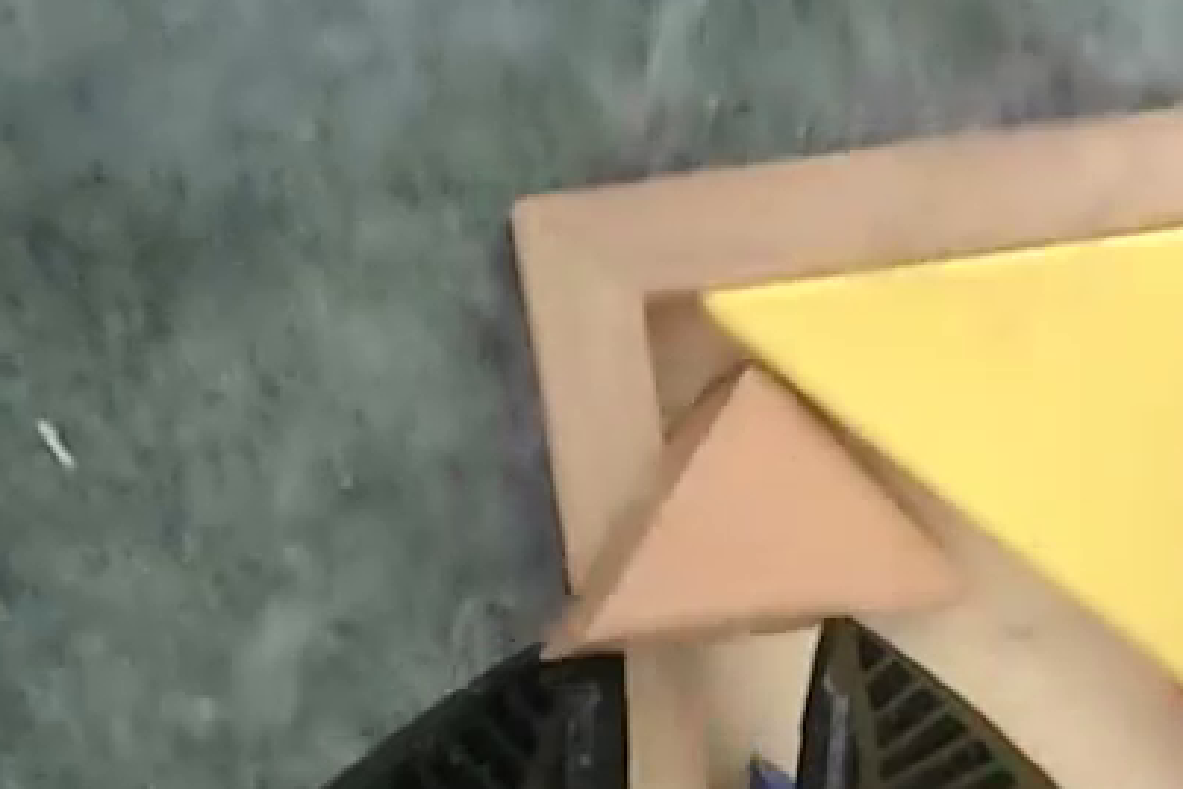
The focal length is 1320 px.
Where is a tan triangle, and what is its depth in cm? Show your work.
Pixel: (757, 528)
Edges: (724, 381), (756, 626)
Apparent size = sqrt((756 - 724)^2 + (626 - 381)^2) = 247 px
True size: about 2.2 cm
Depth = focal length * true size / apparent size = 1320 * 2.2 / 247 = 11.8 cm
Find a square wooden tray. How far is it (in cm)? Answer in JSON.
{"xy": [622, 260], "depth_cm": 11.7}
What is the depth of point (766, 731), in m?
0.137
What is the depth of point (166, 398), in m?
0.123
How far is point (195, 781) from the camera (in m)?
0.132
